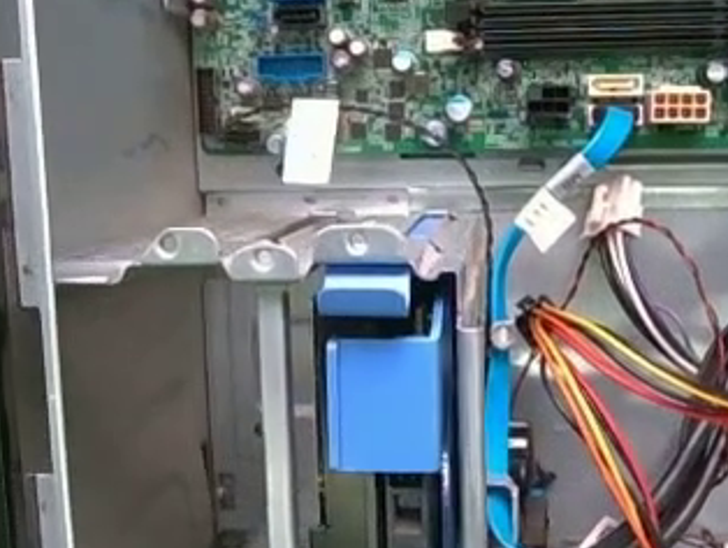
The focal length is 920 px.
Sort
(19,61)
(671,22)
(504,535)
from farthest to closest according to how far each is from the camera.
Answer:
1. (671,22)
2. (504,535)
3. (19,61)

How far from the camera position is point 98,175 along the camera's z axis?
25.1 cm

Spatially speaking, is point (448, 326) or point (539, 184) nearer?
point (448, 326)

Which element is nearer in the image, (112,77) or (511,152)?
(112,77)

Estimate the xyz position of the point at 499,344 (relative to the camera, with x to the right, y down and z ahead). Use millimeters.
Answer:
(37, 19, 249)

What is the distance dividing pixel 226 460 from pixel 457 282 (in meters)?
0.19

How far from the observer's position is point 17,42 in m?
0.16

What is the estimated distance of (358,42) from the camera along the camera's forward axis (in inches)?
11.45

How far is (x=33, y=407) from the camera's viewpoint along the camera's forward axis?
0.17 m

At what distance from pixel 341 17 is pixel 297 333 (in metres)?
0.15

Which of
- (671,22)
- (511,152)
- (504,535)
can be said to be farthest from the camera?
(511,152)

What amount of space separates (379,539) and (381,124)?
16.0 centimetres

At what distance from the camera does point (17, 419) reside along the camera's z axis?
0.17 m

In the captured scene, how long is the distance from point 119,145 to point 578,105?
14.3 cm

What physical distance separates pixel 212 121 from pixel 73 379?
112 mm

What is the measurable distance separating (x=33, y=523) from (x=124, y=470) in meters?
0.08

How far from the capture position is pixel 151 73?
28.4 cm

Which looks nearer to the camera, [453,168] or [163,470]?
[163,470]

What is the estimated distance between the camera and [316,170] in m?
0.25

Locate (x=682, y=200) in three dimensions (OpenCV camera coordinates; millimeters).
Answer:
(108, -25, 303)

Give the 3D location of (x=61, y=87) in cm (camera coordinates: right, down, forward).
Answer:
(-7.4, -4.6, 23.1)

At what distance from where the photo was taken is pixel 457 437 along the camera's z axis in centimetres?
18.5

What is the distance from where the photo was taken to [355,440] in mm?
175
